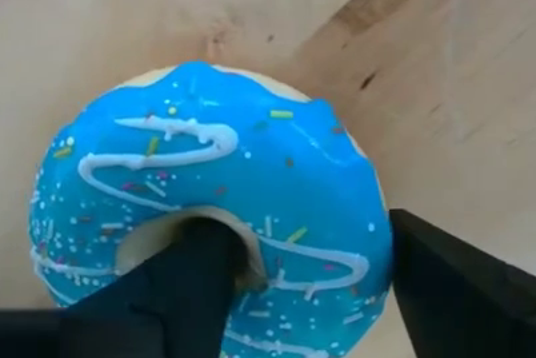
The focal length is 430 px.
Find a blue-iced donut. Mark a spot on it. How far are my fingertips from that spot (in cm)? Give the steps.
Where the fingertips would meet: at (315, 232), depth ≈ 11.0 cm
Blue-iced donut: at (232, 193), depth ≈ 8.6 cm
Forward = object depth - fingertip depth = 8.6 - 11.0 = -2.4 cm
Right of the fingertips ≈ -1.9 cm
Down from the fingertips ≈ -1.2 cm
Distance = √(forward² + right² + down²) = √((-2.4)² + (-1.9)² + (-1.2)²) = 3.3 cm
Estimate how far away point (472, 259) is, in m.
0.077
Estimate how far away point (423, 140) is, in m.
0.115
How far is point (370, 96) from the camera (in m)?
0.113
